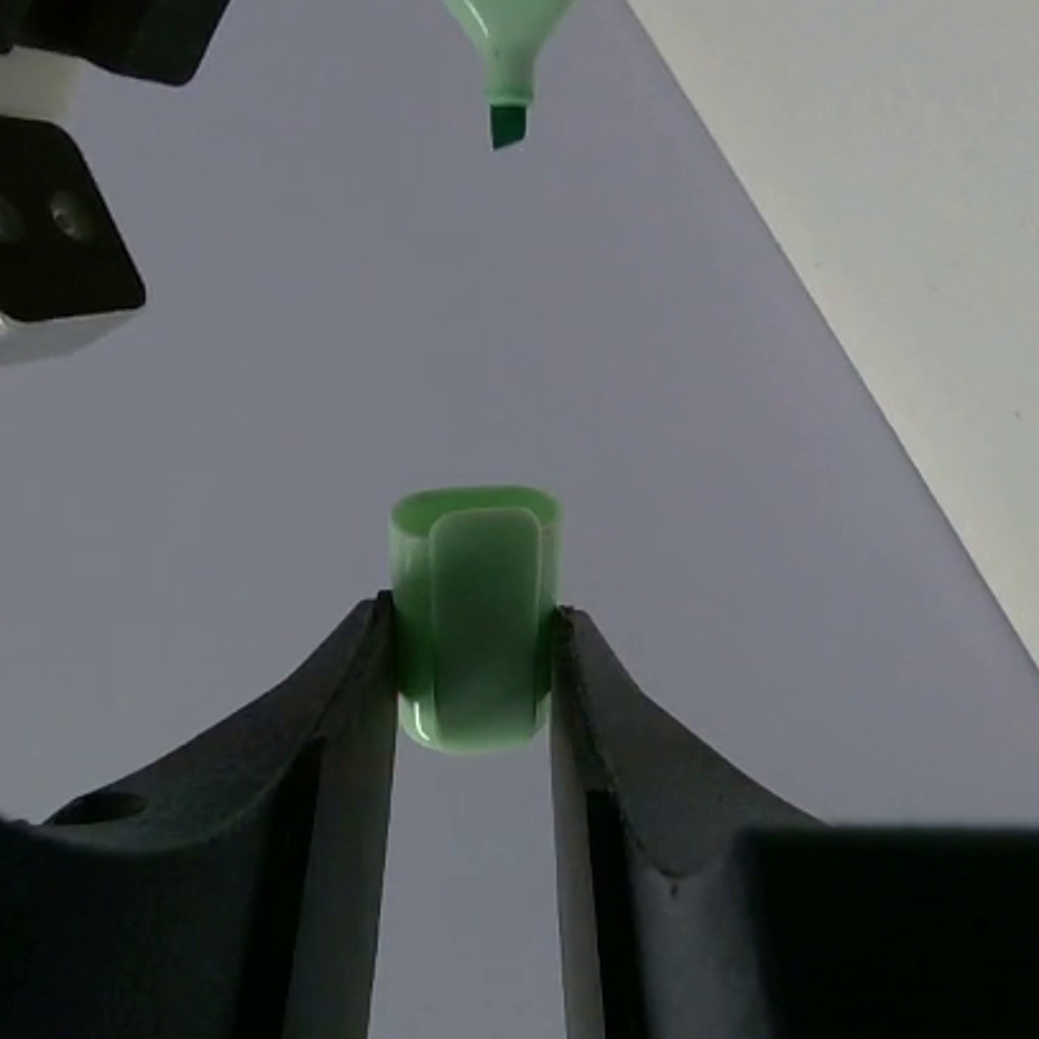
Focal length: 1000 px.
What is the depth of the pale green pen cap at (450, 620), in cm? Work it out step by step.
Actual size ≈ 2.2 cm
Edges: (396, 620), (552, 620)
Size in pixels = 552 − 396 = 156 px
Distance from the camera = focal length × actual size ÷ size in pixels = 1000 × 2.2 ÷ 156 = 14.1 cm
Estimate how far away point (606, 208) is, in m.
0.722
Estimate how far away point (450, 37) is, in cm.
75.9
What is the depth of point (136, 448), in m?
0.675
